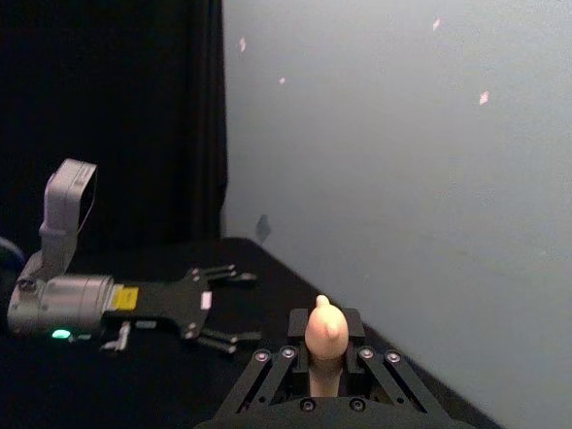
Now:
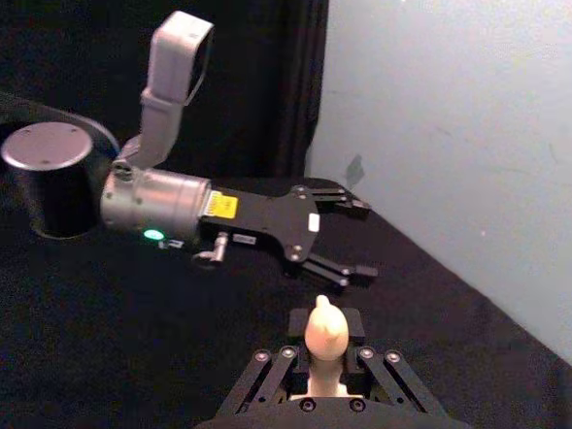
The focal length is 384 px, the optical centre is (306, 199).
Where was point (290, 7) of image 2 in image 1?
[189, 85]
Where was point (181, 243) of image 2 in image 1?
[89, 335]
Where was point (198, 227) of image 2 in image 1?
[102, 322]
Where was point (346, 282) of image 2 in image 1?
[234, 349]
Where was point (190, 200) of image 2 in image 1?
[93, 299]
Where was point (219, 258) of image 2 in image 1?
[123, 347]
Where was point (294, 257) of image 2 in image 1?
[189, 335]
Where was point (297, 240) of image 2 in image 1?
[192, 319]
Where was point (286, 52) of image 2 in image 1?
[190, 125]
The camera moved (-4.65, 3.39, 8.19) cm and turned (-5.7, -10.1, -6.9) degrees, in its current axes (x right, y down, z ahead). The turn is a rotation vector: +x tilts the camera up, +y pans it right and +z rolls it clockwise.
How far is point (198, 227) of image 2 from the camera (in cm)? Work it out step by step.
Match in image 1: (102, 322)
Lens distortion: small
Corrected for the turn = (102, 322) rotated by (5.7, 10.1, 6.9) degrees = (176, 255)
Parallax in y = 255 - 227 = 28 px
Pixels from centre = 255 - 199 = 56 px
Depth = (focal length * move down - pixels from centre * move ahead) / parallax = (384 * 3.39 - 56 * 8.19) / 28 = (1301.76 - 458.64) / 28 = 843.12 / 28 = 30.1 cm
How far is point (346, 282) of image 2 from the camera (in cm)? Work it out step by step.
Match in image 1: (234, 349)
Lens distortion: small
Corrected for the turn = (234, 349) rotated by (5.7, 10.1, 6.9) degrees = (289, 299)
Parallax in x = 289 - 346 = -57 px
Pixels from centre = 289 - 306 = -17 px
Depth = (focal length * move right - pixels from centre * move ahead) / parallax = (384 * (-4.65) - (-17) * 8.19) / (-57) = (-1785.6 - (-139.23)) / (-57) = -1646.37 / (-57) = 28.9 cm
